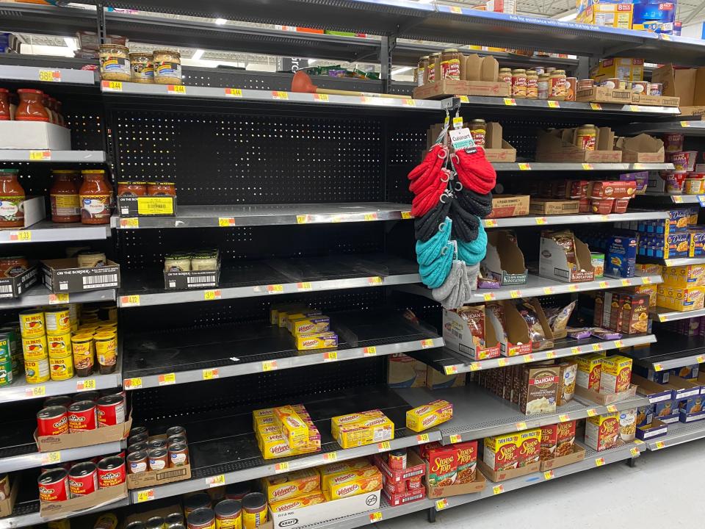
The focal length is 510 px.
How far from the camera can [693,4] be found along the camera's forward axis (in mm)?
10000

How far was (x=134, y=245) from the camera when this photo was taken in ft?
8.60

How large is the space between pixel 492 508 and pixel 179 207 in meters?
2.34

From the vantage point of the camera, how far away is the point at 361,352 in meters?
2.46

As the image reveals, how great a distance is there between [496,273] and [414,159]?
0.87 metres

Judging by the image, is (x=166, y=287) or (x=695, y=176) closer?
(x=166, y=287)

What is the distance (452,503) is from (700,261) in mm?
2223

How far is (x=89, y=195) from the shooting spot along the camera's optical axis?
6.55ft

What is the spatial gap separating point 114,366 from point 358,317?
133 centimetres

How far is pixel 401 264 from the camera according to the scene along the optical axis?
275 centimetres

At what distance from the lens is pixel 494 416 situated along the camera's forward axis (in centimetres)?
294

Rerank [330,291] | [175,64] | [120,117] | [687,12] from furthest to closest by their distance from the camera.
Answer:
[687,12] > [330,291] > [120,117] > [175,64]

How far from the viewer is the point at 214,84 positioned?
2662 mm

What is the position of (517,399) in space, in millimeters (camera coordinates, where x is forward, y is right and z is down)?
(3037, 977, 798)

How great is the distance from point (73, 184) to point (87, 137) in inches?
19.6

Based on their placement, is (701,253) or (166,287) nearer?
(166,287)

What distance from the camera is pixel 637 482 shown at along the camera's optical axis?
3.12 meters

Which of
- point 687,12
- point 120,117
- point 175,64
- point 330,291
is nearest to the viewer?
point 175,64

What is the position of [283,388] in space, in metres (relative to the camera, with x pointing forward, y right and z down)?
(3.04, -0.41, 0.73)

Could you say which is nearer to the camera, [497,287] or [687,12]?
[497,287]

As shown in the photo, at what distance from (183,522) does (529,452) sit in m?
1.88

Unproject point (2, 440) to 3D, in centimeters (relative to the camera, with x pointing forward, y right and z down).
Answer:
(217, -148, 74)

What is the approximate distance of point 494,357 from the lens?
279 cm
